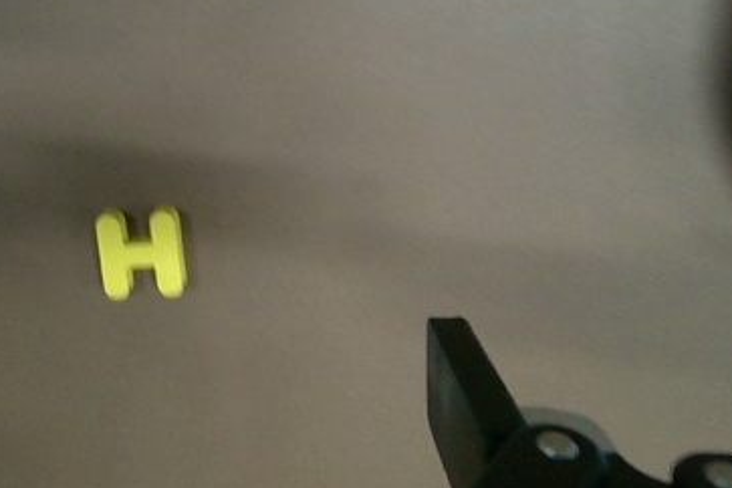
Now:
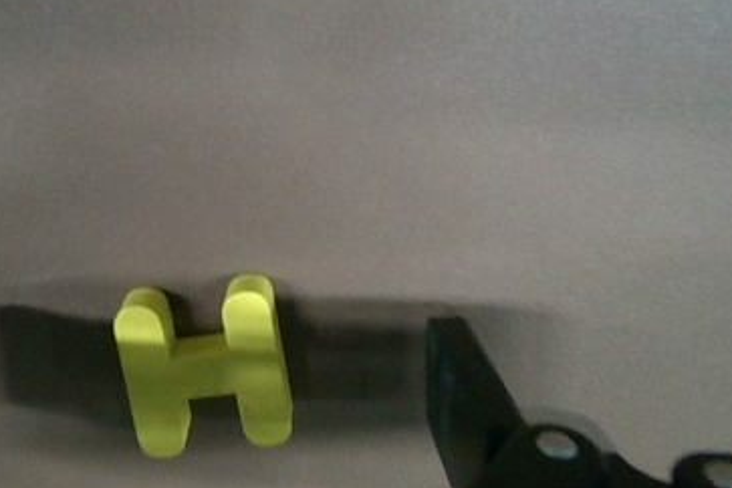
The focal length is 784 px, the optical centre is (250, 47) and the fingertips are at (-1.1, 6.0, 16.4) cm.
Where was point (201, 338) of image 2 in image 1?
[142, 238]
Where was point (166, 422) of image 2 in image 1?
[120, 276]
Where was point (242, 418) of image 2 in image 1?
[158, 281]
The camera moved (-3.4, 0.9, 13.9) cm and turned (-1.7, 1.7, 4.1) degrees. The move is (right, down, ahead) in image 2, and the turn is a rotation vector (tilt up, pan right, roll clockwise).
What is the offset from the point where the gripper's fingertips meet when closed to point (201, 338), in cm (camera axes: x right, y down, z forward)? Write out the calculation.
Same point in image 1: (142, 238)
Lens distortion: small
Corrected for the turn = (142, 238) rotated by (1.7, -1.7, -4.1) degrees = (132, 222)
Parallax in y = 222 - 338 = -116 px
Pixels from centre = 222 - 47 = 175 px
Depth = (focal length * move down - pixels from centre * move ahead) / parallax = (784 * 0.9 - 175 * 13.9) / (-116) = (705.6 - 2432.5) / (-116) = -1726.9 / (-116) = 14.9 cm
Right of the camera = (x - centre x) * depth / focal length = (201 - 250) * 14.9 / 784 = -0.9 cm
Down from the camera = (y - centre y) * depth / focal length = (338 - 47) * 14.9 / 784 = 5.5 cm
From the fingertips = (right, down, depth) - fingertips = (-0.9, 5.5, 14.9) - (-1.1, 6.0, 16.4) = (0.2, -0.5, -1.5) cm
Would closing now pinch that exact spot? yes
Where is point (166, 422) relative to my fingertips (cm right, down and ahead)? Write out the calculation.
Same point in image 1: (120, 276)
Lens distortion: small
Corrected for the turn = (120, 276) rotated by (1.7, -1.7, -4.1) degrees = (113, 262)
Parallax in y = 262 - 422 = -160 px
Pixels from centre = 262 - 47 = 215 px
Depth = (focal length * move down - pixels from centre * move ahead) / parallax = (784 * 0.9 - 215 * 13.9) / (-160) = (705.6 - 2988.5) / (-160) = -2282.9 / (-160) = 14.3 cm
Right of the camera = (x - centre x) * depth / focal length = (166 - 250) * 14.3 / 784 = -1.5 cm
Down from the camera = (y - centre y) * depth / focal length = (422 - 47) * 14.3 / 784 = 6.8 cm
From the fingertips = (right, down, depth) - fingertips = (-1.5, 6.8, 14.3) - (-1.1, 6.0, 16.4) = (-0.4, 0.8, -2.1) cm
Would closing now pinch that exact spot? yes
